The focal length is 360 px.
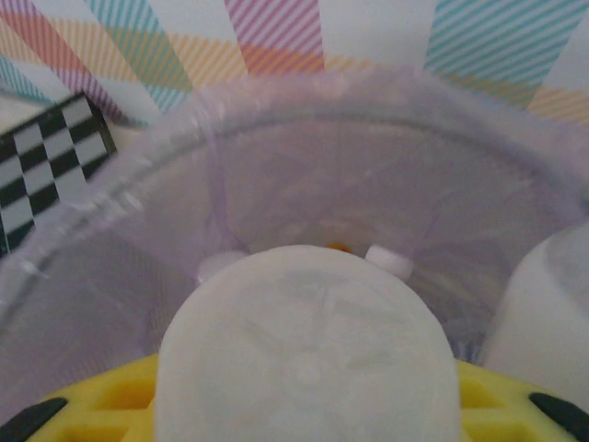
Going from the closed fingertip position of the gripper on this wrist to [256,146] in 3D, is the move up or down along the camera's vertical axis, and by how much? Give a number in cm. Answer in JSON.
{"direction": "up", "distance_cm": 7.0}

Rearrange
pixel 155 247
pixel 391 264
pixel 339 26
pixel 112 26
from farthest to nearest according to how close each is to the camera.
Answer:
1. pixel 112 26
2. pixel 339 26
3. pixel 391 264
4. pixel 155 247

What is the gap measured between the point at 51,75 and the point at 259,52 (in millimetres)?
398

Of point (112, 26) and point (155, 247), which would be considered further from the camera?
point (112, 26)

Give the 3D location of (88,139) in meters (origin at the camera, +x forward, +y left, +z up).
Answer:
(0.503, 0.282, 0.116)

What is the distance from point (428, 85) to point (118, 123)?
56.5 centimetres

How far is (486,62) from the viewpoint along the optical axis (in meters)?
0.271

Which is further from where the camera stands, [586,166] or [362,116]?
[362,116]

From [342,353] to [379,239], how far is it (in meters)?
0.184

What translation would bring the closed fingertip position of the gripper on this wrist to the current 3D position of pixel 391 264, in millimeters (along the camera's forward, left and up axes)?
(144, -65, 7)

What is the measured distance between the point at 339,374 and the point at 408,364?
0.012 metres

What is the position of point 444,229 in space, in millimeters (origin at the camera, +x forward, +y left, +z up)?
(191, -82, -4)

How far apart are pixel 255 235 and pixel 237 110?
98mm

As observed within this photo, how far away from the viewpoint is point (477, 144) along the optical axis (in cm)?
13.6

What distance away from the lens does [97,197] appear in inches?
5.98

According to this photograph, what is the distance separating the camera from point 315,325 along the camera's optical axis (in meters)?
0.066

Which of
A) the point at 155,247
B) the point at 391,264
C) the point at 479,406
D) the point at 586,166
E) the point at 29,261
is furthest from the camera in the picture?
the point at 391,264

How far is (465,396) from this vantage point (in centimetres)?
7.0

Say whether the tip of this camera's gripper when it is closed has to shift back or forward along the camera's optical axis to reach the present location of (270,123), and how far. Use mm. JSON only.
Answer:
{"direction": "forward", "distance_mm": 65}

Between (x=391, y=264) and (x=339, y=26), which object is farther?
(x=339, y=26)

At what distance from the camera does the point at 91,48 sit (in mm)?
445

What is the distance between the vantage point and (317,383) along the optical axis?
60 millimetres

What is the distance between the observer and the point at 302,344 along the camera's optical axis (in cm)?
6.4

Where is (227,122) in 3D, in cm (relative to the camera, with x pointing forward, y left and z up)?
(15.6, 2.7, 4.3)

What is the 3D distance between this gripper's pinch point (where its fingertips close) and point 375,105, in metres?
0.101

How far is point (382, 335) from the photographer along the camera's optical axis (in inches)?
2.52
